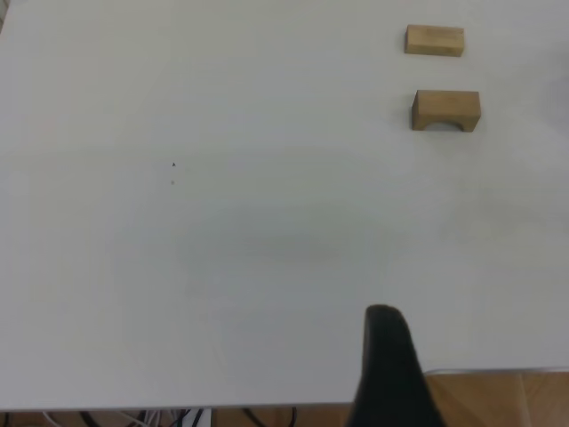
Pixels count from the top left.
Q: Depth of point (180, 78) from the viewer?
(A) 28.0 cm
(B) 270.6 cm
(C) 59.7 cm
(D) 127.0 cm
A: (C) 59.7 cm
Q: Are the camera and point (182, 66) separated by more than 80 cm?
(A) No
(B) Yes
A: (A) No
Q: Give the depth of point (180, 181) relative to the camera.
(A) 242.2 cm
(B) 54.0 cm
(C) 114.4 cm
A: (B) 54.0 cm
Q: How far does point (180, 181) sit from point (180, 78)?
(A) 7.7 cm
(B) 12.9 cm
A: (B) 12.9 cm
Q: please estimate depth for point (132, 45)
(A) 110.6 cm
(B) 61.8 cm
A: (B) 61.8 cm
